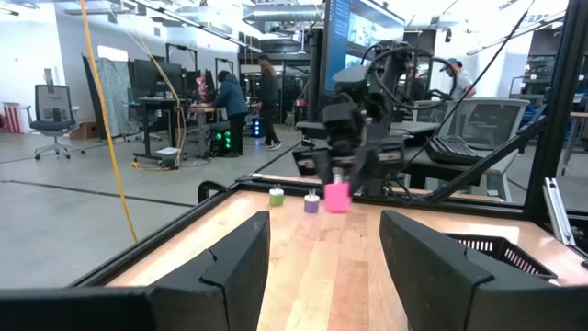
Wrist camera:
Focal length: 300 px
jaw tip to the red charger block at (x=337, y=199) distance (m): 0.319
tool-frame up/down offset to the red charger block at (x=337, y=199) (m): down: 0.130
